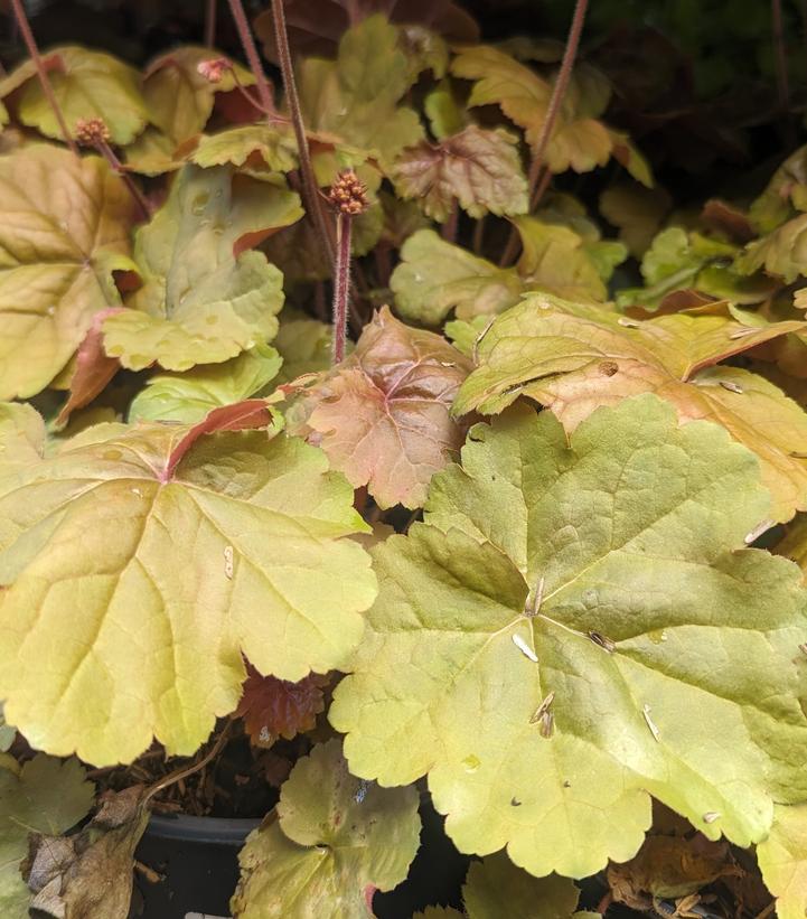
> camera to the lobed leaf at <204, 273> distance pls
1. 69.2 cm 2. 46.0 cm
2
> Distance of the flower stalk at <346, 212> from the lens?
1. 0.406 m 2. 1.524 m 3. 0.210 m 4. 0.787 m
1
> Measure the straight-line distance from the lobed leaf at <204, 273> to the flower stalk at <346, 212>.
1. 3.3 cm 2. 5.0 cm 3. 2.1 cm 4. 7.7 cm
4
